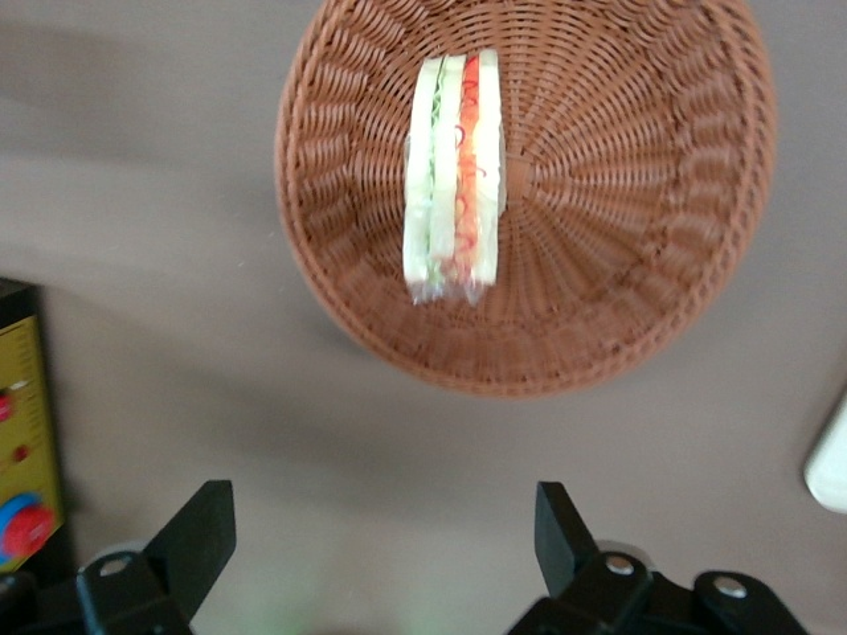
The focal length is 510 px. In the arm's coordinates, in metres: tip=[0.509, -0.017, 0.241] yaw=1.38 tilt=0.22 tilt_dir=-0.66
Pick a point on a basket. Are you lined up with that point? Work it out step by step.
Basket: at (639, 113)
Spot straight below the gripper: (440, 281)
Gap right in the image ≈ 0.128 m
Gap up in the image ≈ 0.116 m
Image right, in the arm's axes = (cos(yaw), sin(yaw)) = (cos(1.38), sin(1.38)) = (0.190, 0.982)
Image up, in the arm's axes = (-sin(yaw), cos(yaw)) = (-0.982, 0.190)
Move = gap right × image right + gap up × image up = 0.128 × (0.190, 0.982) + 0.116 × (-0.982, 0.190) = (-0.090, 0.148) m
Goal = tip + move = (0.509, -0.017) + (-0.090, 0.148) = (0.419, 0.131) m
Length of the move = √((-0.090)² + 0.148²) = 0.173 m
Lined up (within 0.02 m)? 0.173 ≥ 0.02, so no
